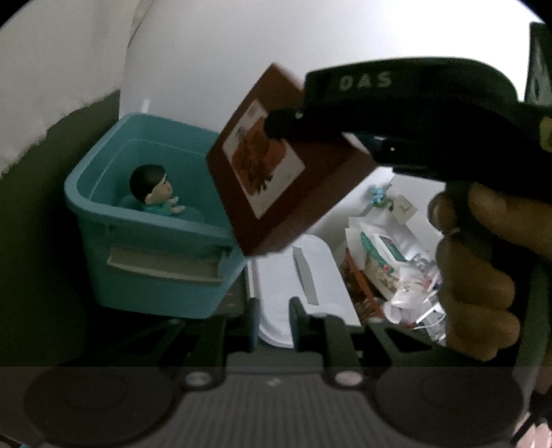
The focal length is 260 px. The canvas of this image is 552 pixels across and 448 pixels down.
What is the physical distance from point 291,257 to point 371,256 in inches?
6.57

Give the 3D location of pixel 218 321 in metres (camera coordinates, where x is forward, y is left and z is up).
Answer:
(0.093, 0.022, -0.032)

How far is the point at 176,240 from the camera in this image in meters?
0.182

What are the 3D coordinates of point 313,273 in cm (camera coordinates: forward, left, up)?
(44.4, -6.7, -6.0)

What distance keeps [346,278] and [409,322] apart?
0.553ft

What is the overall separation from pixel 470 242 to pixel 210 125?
42.2 cm

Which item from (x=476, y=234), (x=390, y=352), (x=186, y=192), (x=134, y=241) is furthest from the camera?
(x=186, y=192)

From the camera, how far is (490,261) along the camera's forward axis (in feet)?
0.266

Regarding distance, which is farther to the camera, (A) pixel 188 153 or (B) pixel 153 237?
(A) pixel 188 153

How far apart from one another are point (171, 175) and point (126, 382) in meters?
0.397

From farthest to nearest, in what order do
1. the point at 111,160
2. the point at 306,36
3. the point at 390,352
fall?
the point at 306,36 > the point at 111,160 > the point at 390,352

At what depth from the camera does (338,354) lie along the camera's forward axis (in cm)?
7.0

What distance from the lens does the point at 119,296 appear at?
216mm

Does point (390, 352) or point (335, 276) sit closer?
point (390, 352)

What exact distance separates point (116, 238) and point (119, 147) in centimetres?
19.0

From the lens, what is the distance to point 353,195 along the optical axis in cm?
56.7

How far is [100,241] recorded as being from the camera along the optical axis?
162 millimetres

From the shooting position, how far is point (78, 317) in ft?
0.621

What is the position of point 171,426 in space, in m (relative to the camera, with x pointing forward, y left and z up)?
(0.037, 0.021, -0.038)

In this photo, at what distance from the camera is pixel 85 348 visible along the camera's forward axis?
0.184 m

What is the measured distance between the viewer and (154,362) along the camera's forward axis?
62 millimetres

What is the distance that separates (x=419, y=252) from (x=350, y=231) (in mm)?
396

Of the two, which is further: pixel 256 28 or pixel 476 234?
pixel 256 28
